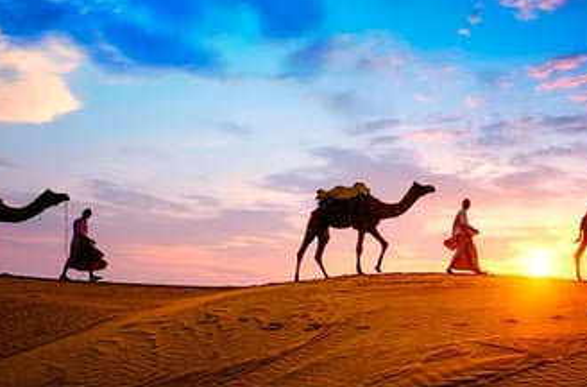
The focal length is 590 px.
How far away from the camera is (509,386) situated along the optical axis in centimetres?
514

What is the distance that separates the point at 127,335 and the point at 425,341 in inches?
194

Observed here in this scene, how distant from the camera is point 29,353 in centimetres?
1003

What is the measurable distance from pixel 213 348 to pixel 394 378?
3.39 meters

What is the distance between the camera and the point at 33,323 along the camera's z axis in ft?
41.5

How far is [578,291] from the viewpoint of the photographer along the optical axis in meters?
9.98

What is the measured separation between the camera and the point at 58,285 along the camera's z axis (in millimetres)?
18976

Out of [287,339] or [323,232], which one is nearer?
[287,339]

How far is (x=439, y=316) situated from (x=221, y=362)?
302 centimetres

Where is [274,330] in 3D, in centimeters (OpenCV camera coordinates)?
(-24, 209, 904)

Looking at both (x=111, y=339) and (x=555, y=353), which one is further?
(x=111, y=339)

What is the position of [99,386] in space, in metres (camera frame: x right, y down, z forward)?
(-2.31, 2.39, 7.71)

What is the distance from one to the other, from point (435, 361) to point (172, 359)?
12.5ft

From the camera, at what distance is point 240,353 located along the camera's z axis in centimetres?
814

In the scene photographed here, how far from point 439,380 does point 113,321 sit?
755cm

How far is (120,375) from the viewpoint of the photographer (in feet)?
26.2

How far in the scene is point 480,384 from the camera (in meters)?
5.30

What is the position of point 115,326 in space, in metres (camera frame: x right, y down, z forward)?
(-2.89, 2.29, 10.58)

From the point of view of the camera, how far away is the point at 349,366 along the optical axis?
674 cm

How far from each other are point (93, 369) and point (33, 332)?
4.30 meters

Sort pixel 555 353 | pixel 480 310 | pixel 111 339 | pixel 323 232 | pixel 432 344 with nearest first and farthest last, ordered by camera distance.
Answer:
pixel 555 353 → pixel 432 344 → pixel 480 310 → pixel 111 339 → pixel 323 232

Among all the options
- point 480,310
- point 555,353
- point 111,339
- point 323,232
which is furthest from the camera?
point 323,232

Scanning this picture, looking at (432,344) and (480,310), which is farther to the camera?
(480,310)
